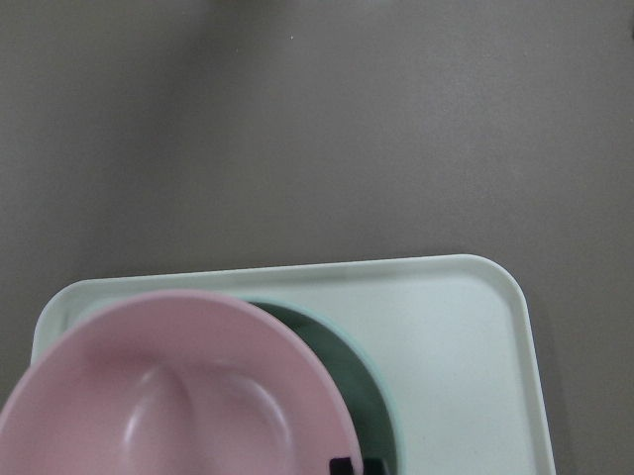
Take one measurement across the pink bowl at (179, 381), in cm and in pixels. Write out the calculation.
True size ≈ 12.6 cm
Edge pixels: (20, 382), (333, 382)
Size in the image = 333 - 20 = 313 px
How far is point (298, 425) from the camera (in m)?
0.202
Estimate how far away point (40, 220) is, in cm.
32.9
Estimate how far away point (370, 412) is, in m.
0.269
